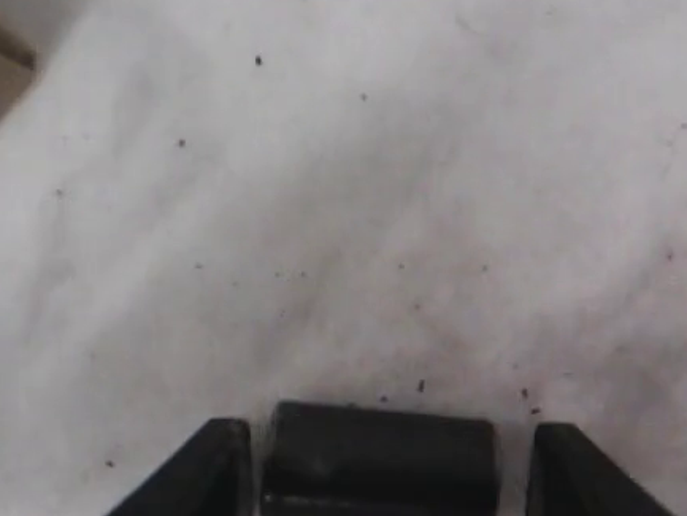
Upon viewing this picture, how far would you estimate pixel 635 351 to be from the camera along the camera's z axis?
0.128 m

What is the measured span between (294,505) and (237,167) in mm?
54

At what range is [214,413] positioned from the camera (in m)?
0.130

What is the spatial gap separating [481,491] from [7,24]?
0.322 feet

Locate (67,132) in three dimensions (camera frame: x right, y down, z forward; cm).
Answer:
(-4.4, -2.0, 12.9)

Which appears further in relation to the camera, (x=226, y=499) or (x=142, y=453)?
(x=142, y=453)

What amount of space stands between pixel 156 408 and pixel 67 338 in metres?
0.018

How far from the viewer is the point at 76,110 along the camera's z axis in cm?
12.9

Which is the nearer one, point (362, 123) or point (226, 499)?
point (226, 499)

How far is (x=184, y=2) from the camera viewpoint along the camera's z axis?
0.420ft

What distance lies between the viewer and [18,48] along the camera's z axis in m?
0.123

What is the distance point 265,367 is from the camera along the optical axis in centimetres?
12.9

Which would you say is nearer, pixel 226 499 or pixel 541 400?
pixel 226 499

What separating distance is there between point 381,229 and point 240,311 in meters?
0.027

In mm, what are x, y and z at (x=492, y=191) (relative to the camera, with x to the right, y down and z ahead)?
(25, -11, 128)

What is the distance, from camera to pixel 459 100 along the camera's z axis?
0.418ft

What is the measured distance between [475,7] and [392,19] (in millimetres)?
14

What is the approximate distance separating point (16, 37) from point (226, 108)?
3.3 centimetres

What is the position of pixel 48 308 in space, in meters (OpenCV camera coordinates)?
(-0.048, 0.008, 0.130)

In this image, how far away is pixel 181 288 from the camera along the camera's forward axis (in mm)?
129

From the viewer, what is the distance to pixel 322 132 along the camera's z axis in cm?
12.8
